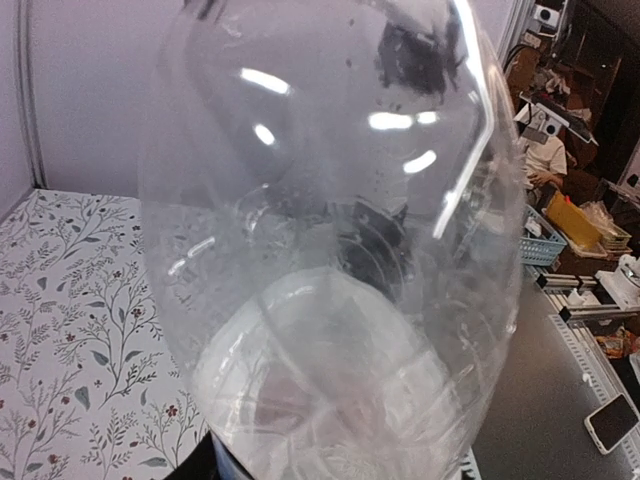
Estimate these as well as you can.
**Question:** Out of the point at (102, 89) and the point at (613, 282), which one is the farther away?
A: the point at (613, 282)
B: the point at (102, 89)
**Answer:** A

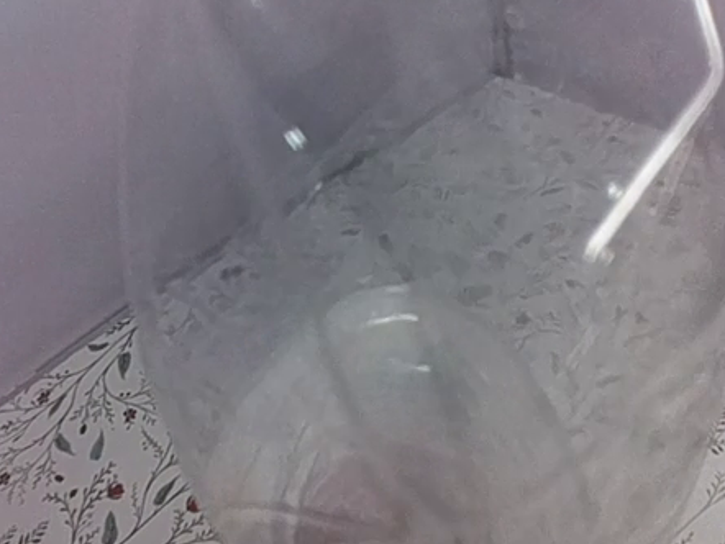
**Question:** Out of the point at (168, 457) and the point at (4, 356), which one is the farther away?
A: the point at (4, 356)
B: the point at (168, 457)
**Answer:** A

